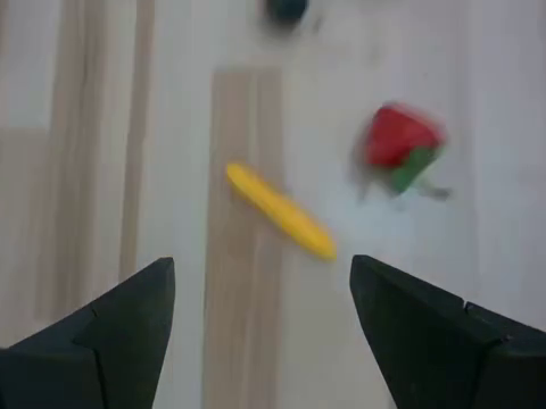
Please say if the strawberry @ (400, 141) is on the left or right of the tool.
right
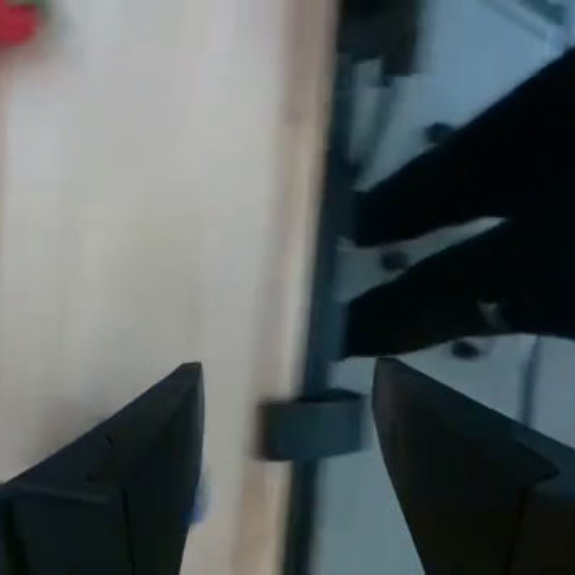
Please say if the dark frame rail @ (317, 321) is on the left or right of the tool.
right
